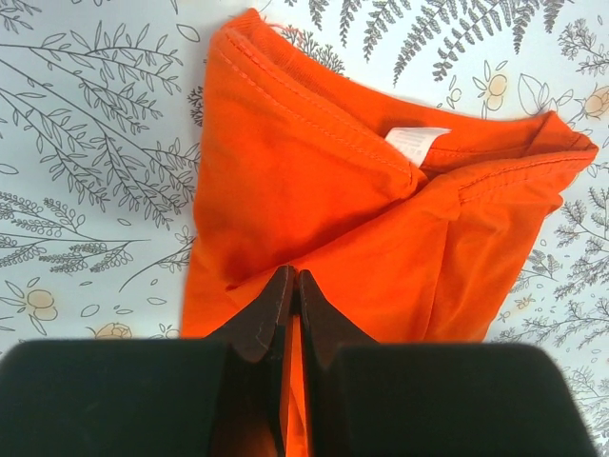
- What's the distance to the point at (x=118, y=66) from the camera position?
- About 140 mm.
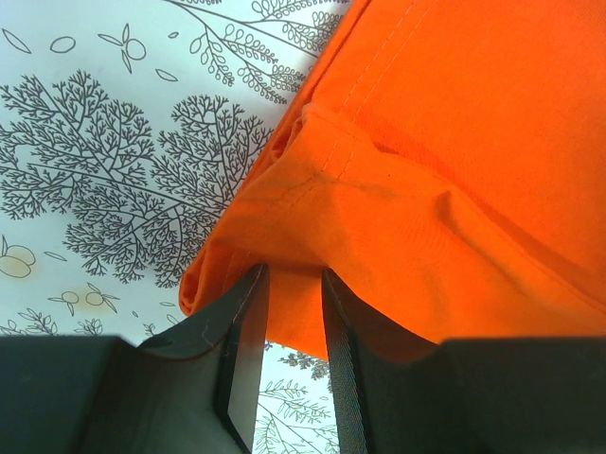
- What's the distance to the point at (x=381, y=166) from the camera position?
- About 127 mm.
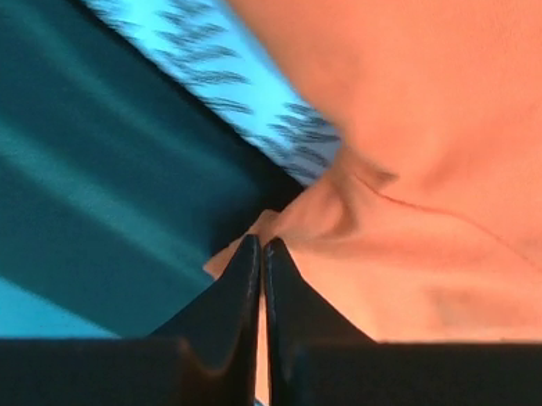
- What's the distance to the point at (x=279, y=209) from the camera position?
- About 167 mm.
